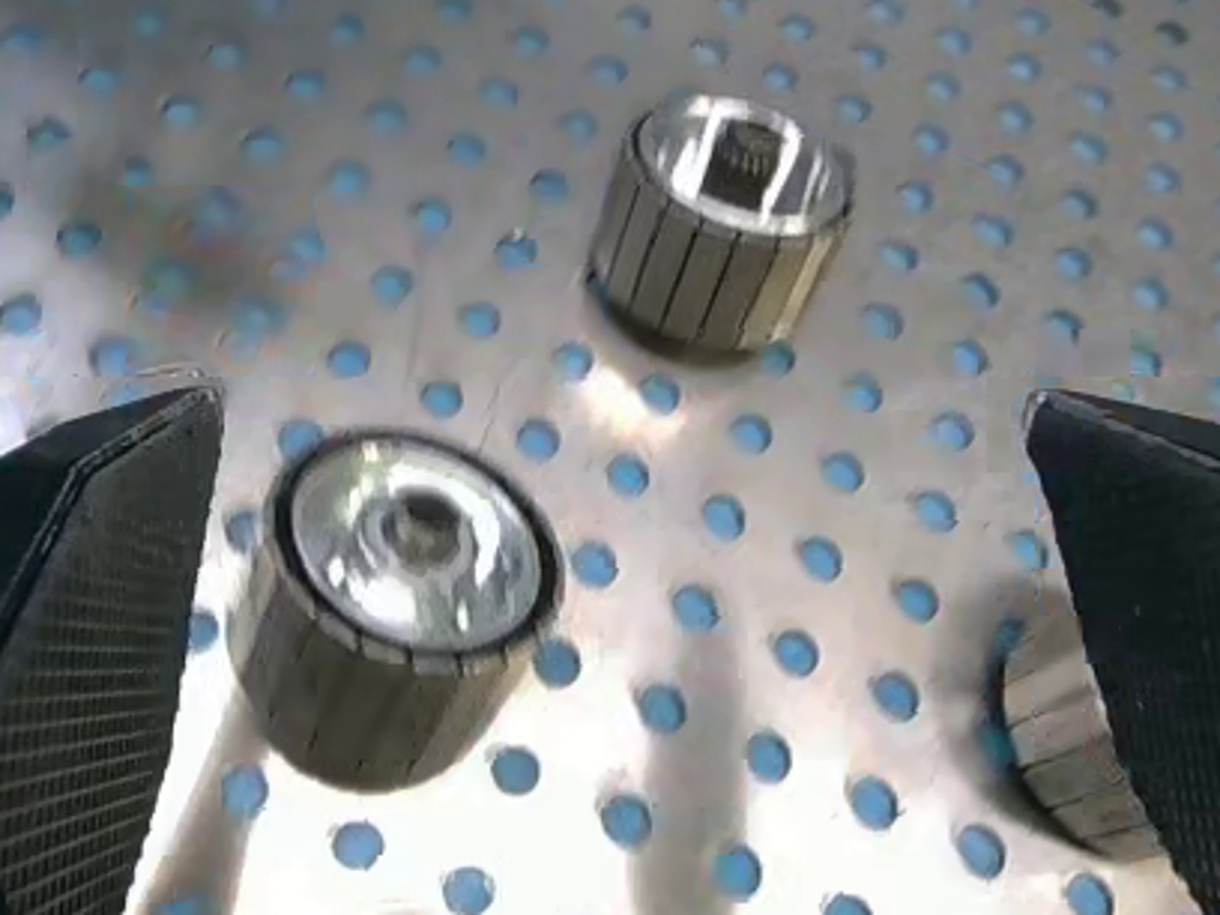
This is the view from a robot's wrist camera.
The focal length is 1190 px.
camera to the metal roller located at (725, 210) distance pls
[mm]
166 millimetres

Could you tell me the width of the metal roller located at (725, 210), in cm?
3.4 centimetres

